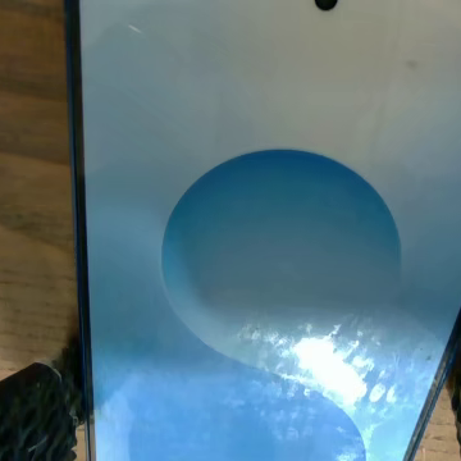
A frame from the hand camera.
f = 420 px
From the fingertips, the distance to the phone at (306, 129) comes to 57 millimetres.
